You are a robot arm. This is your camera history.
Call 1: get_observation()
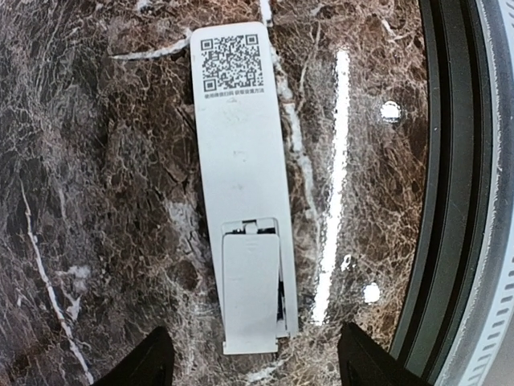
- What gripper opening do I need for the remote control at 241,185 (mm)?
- roughly 34 mm
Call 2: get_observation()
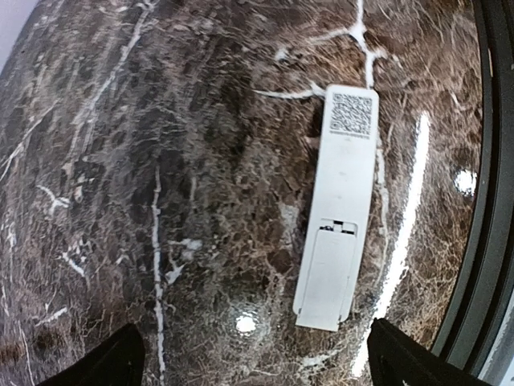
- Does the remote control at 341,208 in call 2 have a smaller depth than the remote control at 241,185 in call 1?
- no
